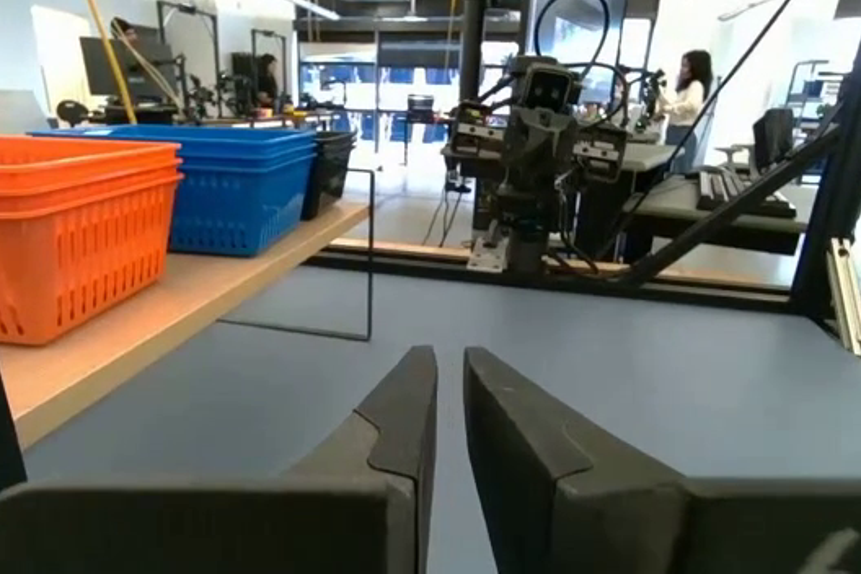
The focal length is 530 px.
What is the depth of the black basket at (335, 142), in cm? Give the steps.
True size ~ 6.1 cm
Opposite edges: (322, 208), (337, 133)
Size in the image = sqrt((337 - 322)**2 + (208 - 133)**2) = 76 px
Distance from the camera = focal length * true size / size in the image = 530 * 6.1 / 76 = 42.5 cm
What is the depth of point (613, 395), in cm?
47.8
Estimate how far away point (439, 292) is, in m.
0.73
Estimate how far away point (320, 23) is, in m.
4.72
